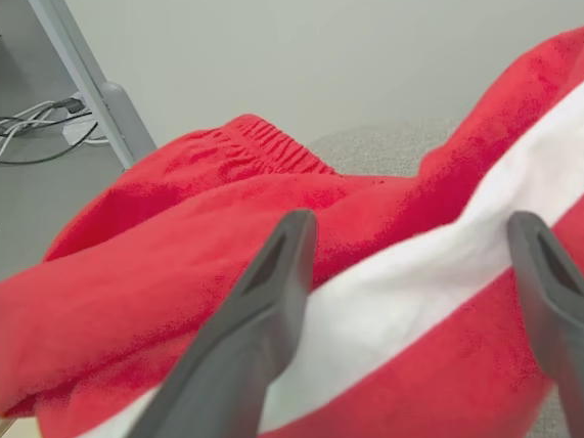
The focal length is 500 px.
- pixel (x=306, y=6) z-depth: 25.9in.
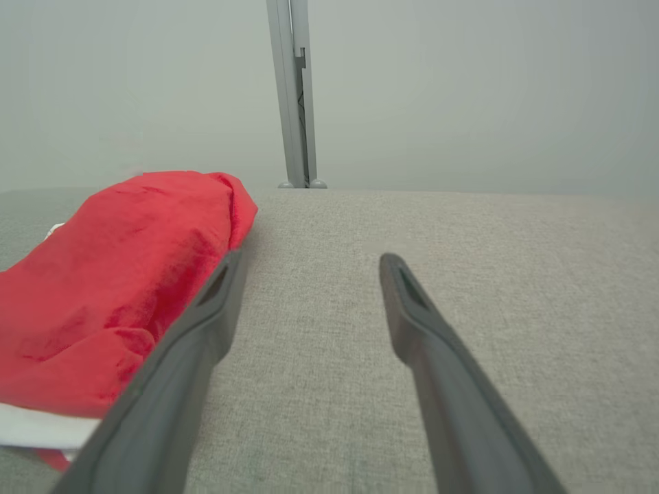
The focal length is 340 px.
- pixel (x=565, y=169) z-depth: 24.6in.
